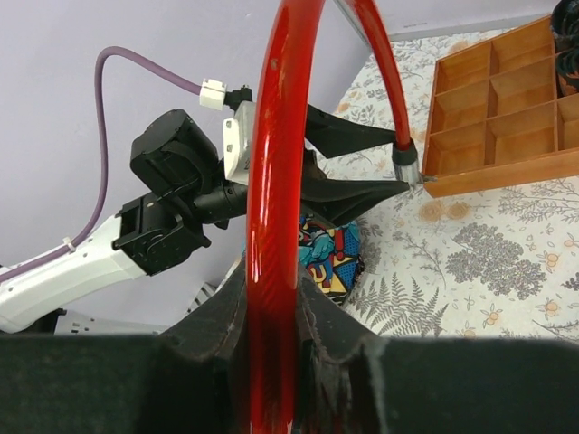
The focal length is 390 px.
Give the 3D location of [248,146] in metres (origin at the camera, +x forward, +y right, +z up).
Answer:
(0.273, -0.029, 0.049)

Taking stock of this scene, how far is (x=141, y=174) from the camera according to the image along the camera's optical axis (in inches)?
13.82

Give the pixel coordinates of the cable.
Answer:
(272,181)

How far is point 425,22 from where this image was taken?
2.749 ft

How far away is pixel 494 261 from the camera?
1.673 ft

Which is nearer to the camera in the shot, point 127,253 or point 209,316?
point 209,316

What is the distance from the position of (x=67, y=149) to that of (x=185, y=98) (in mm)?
243

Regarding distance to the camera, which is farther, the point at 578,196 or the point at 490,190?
the point at 490,190

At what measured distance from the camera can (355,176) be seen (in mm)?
765

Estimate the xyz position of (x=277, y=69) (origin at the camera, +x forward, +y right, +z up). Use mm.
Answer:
(102, -3, 39)

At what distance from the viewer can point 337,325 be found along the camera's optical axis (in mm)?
86

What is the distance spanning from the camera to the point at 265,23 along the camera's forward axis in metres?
0.829

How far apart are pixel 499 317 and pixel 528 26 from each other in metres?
0.449

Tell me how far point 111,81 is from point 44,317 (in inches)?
17.17

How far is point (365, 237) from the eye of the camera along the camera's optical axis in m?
0.672

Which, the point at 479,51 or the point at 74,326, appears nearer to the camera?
the point at 74,326

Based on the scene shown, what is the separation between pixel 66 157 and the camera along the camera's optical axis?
688 mm

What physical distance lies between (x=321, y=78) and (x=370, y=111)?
182 millimetres
